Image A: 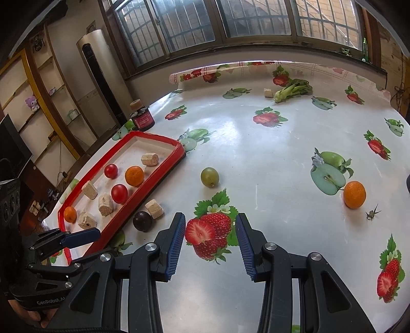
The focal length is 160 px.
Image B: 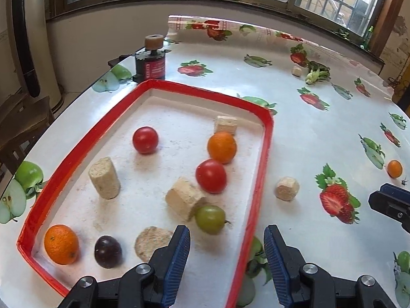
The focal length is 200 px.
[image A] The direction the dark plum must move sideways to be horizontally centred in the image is right.
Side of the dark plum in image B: left.
